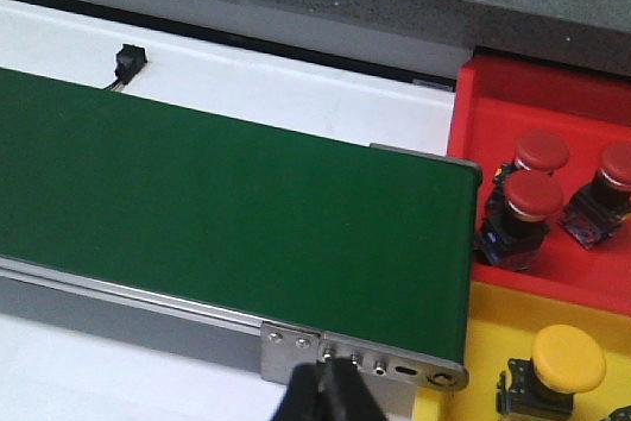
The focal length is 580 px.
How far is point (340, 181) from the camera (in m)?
0.380
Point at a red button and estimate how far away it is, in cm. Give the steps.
Location: (540, 149)
Edges: (516, 151), (568, 151)
Size in the image = 568 - 516 = 52 px
Physical size: about 3.5 cm
Depth = focal length * physical size / size in the image = 580 * 3.5 / 52 = 39.0 cm
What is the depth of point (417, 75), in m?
0.565
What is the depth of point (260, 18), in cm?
55.7
